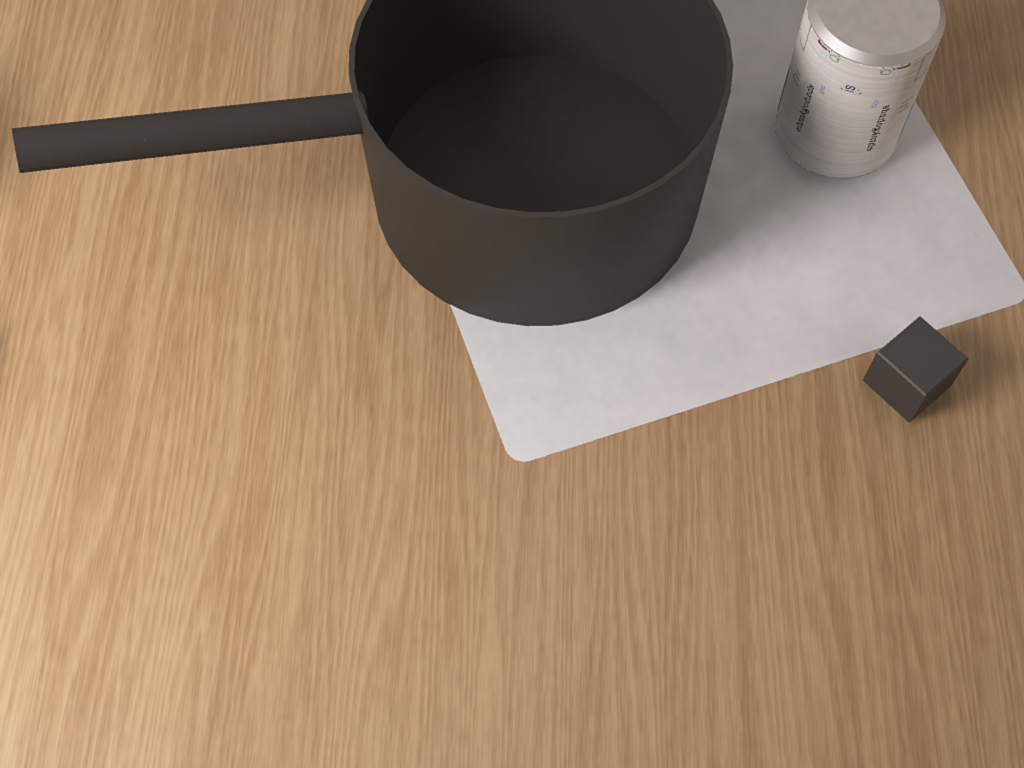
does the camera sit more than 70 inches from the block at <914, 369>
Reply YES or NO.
NO

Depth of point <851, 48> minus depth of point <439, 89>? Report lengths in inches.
-4.7

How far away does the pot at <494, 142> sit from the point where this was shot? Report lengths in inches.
32.3

